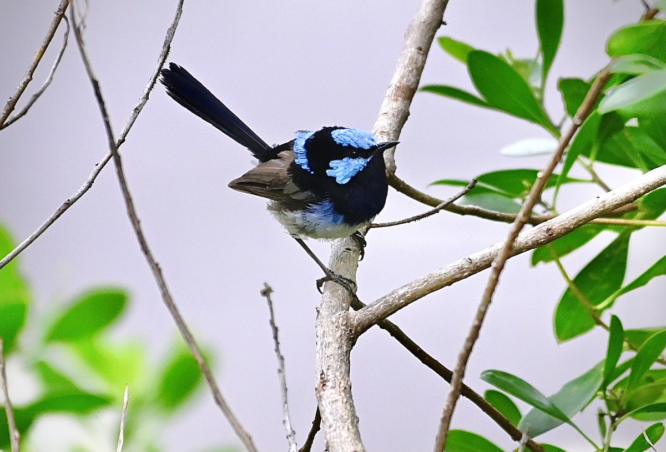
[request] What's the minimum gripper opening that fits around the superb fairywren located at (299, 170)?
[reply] Roughly 4.5 cm
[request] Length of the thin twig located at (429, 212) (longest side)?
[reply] Roughly 4.0 cm
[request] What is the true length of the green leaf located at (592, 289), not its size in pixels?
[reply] Roughly 5.2 cm
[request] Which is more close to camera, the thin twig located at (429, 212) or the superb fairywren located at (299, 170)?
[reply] The thin twig
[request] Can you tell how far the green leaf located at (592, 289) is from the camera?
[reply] Roughly 37.6 cm
